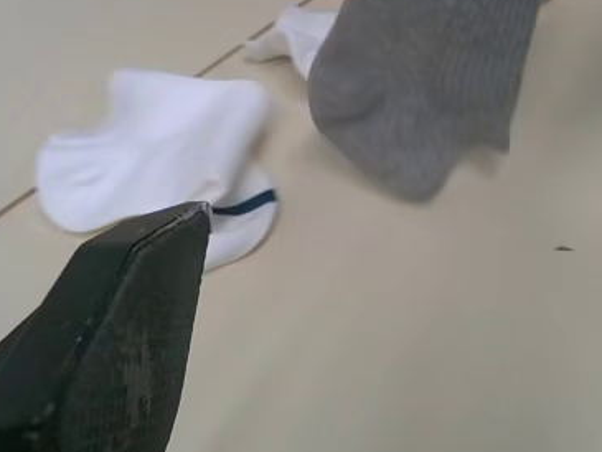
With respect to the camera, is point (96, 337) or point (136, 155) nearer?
point (96, 337)

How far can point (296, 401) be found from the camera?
23.4 centimetres

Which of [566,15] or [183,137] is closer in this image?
[183,137]

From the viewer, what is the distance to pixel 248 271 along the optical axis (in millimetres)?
276

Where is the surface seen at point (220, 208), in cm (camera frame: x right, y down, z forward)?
(-3.6, -0.8, 29.9)

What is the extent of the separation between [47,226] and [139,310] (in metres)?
0.246

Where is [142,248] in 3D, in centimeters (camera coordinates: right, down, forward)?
(-1.8, 0.2, 7.9)

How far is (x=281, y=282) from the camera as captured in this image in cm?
27.0

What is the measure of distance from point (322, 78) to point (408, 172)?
2.22 inches

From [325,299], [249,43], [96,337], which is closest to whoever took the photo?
[96,337]

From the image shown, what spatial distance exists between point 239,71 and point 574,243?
8.16 inches

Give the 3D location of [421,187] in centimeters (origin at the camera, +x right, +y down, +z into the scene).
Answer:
(5.3, -1.7, 28.7)

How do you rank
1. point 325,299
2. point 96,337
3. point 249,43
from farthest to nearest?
point 249,43
point 325,299
point 96,337

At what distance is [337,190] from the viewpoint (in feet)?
0.994

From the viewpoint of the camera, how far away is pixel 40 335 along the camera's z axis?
67 mm

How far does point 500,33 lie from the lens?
0.233 metres

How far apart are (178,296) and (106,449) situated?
0.083 ft

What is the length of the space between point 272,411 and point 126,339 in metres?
0.168

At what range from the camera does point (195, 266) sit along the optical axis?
98 millimetres

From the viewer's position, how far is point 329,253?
27.9 cm

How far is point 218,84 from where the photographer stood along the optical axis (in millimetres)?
321

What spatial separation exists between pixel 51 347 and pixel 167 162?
0.824ft

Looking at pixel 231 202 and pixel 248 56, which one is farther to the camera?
pixel 248 56
